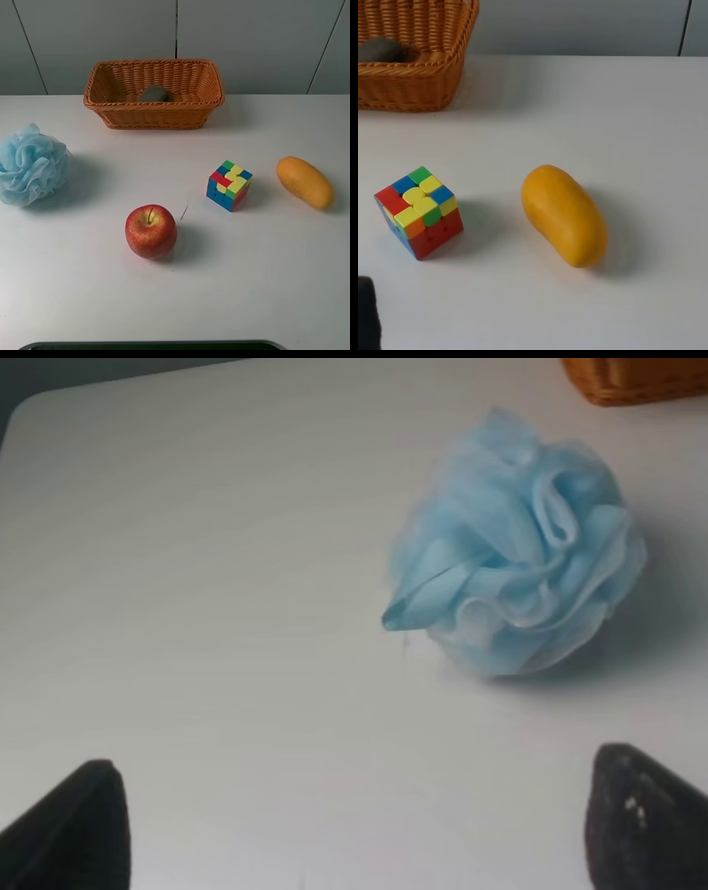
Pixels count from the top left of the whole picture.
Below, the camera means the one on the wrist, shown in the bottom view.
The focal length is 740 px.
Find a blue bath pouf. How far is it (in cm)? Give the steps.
Position in the image: (516, 578)
Edges: (455, 660), (584, 448)
Size in the image = √((584 - 455)² + (660 - 448)²) = 248 px
Actual size ≈ 13.2 cm
Distance from the camera = focal length · actual size / size in the image = 740 · 13.2 / 248 = 39.4 cm
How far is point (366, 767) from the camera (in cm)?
41.1
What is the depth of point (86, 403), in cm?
67.3
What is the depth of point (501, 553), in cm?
36.9
